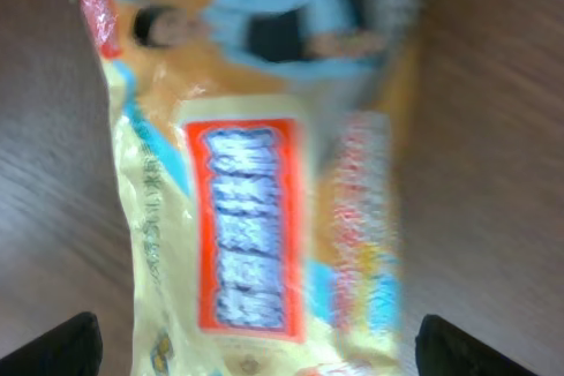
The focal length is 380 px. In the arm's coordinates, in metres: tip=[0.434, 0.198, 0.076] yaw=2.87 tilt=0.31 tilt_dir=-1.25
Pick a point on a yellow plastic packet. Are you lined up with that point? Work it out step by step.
Yellow plastic packet: at (243, 68)
Spot straight below the gripper: (288, 240)
Offset right in the picture ≈ -0.011 m
Offset up in the picture ≈ 0.071 m
Picture right, in the arm's axes = (cos(yaw), sin(yaw)) = (cos(2.87), sin(2.87)) = (-0.963, 0.268)
Picture up, in the arm's axes = (-sin(yaw), cos(yaw)) = (-0.268, -0.963)
Move = offset right * picture right + offset up * picture up = -0.011 * (-0.963, 0.268) + 0.071 * (-0.268, -0.963) = (-0.008, -0.071) m
Target = tip + move = (0.434, 0.198) + (-0.008, -0.071) = (0.426, 0.127) m
Distance to move = sqrt((-0.008)^2 + (-0.071)^2) = 0.071 m
Lined up (within 0.02 m)? 0.071 >= 0.02, so no
